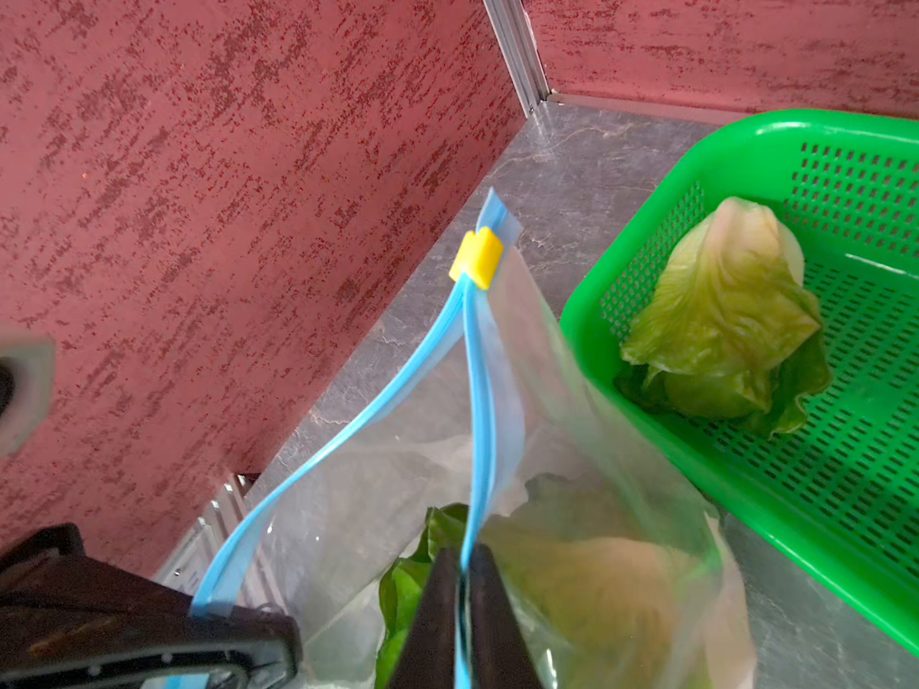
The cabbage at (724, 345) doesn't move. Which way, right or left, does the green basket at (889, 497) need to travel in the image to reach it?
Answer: left
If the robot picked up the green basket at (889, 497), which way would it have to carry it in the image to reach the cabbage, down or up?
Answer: up
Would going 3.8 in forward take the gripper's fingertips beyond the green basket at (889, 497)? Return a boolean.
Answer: false
